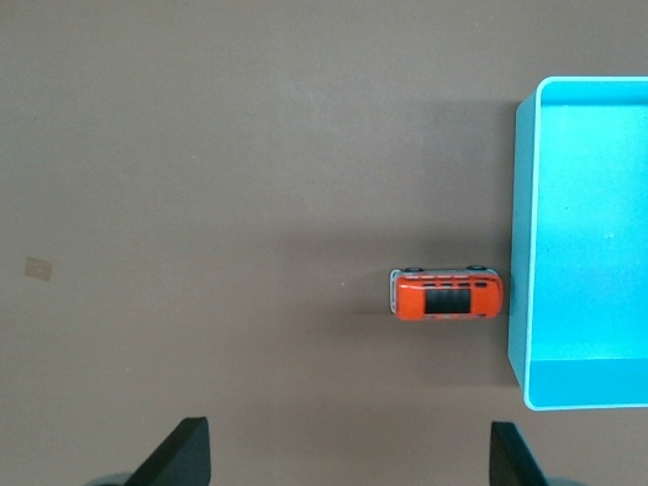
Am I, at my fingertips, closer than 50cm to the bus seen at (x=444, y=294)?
Yep.
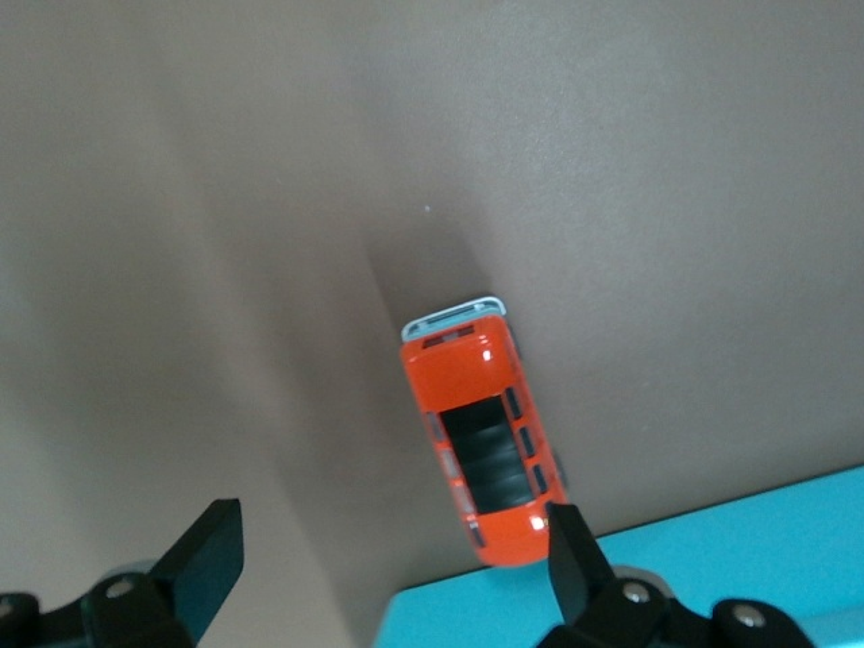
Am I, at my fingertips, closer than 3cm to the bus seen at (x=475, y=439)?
Nope.
